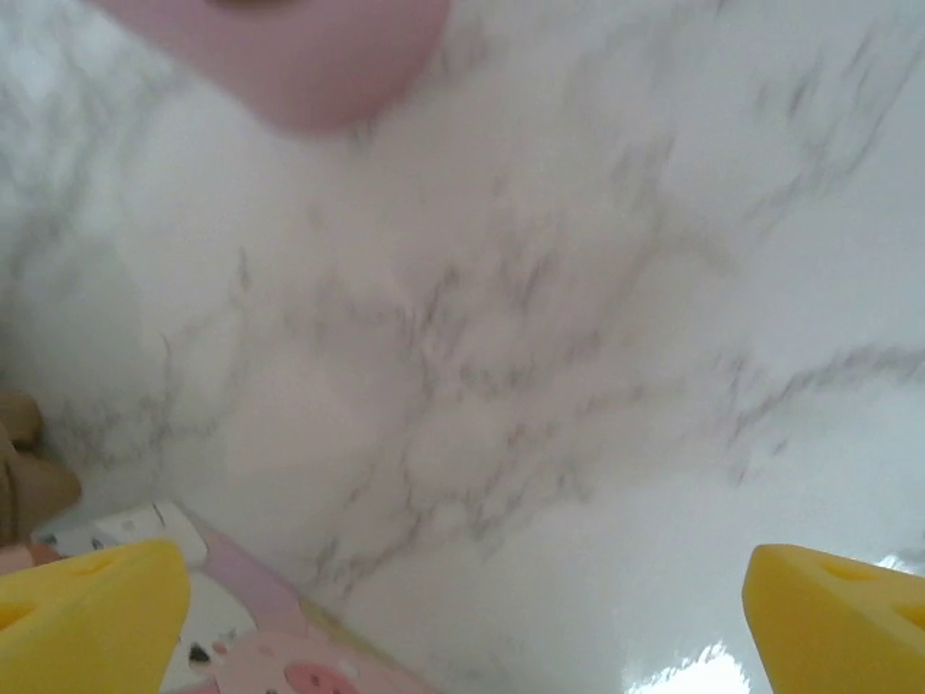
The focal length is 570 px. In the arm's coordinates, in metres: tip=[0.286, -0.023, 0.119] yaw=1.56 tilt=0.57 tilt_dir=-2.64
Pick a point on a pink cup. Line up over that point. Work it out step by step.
Pink cup: at (289, 58)
Where the gripper would land: (561, 475)
Error right in the image ≈ -0.073 m
Error up in the image ≈ 0.130 m
Image right, in the arm's axes = (cos(yaw), sin(yaw)) = (cos(1.56), sin(1.56)) = (0.011, 1.000)
Image up, in the arm's axes = (-sin(yaw), cos(yaw)) = (-1.000, 0.011)
Move = error right × image right + error up × image up = -0.073 × (0.011, 1.000) + 0.130 × (-1.000, 0.011) = (-0.131, -0.072) m
Goal = tip + move = (0.286, -0.023) + (-0.131, -0.072) = (0.155, -0.095) m
Distance to move = √((-0.131)² + (-0.072)²) = 0.149 m
Lined up before the move (within 0.02 m)? 0.149 ≥ 0.02, so no
